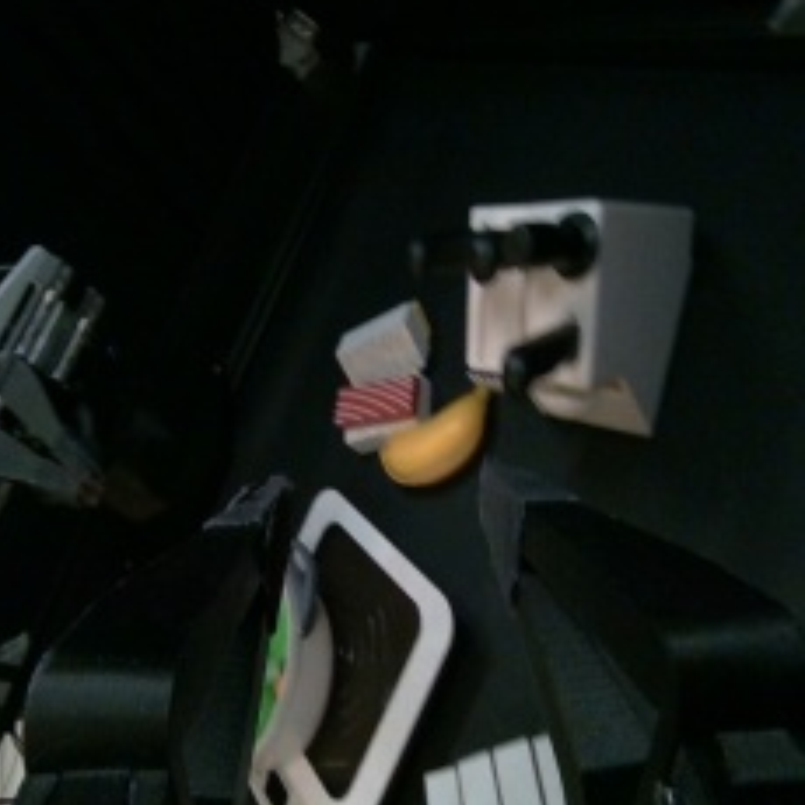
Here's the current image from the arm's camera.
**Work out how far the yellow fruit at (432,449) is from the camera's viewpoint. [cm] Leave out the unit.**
40.2

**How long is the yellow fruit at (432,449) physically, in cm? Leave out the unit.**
8.0

